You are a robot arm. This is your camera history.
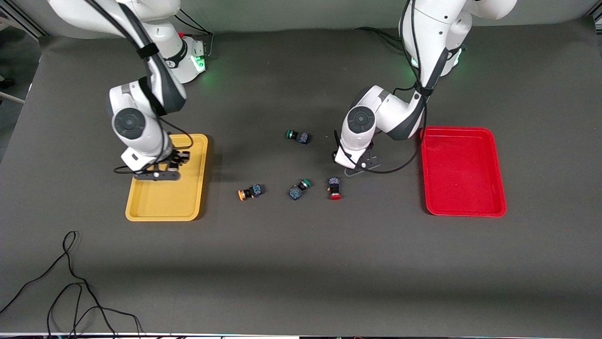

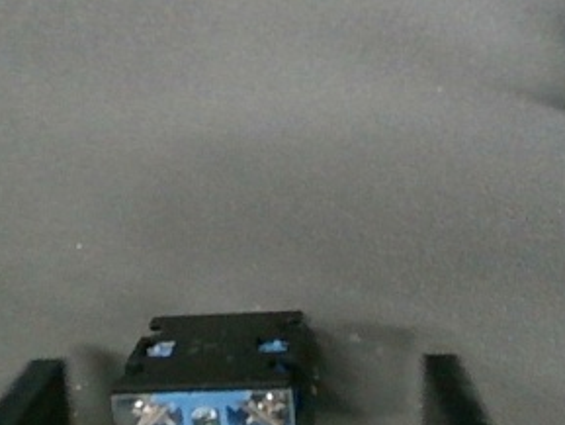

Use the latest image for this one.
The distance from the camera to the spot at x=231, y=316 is 16.2 cm.
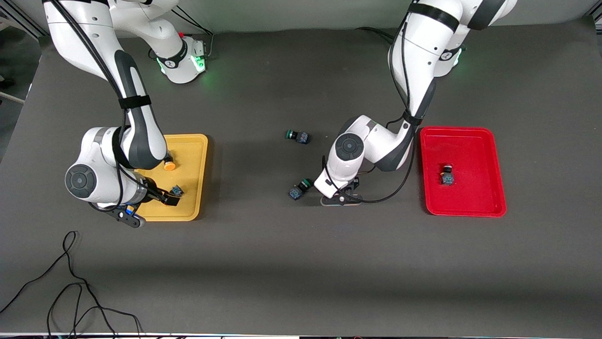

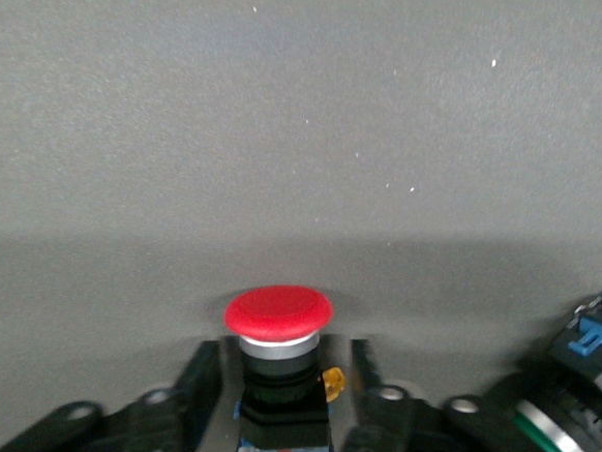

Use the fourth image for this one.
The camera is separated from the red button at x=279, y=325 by 13.6 cm.
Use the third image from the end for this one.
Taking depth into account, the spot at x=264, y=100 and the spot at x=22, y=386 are 7.1 cm apart.
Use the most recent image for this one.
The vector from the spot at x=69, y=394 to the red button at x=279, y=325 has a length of 10.1 cm.
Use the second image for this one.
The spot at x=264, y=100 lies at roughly 14.6 cm from the camera.
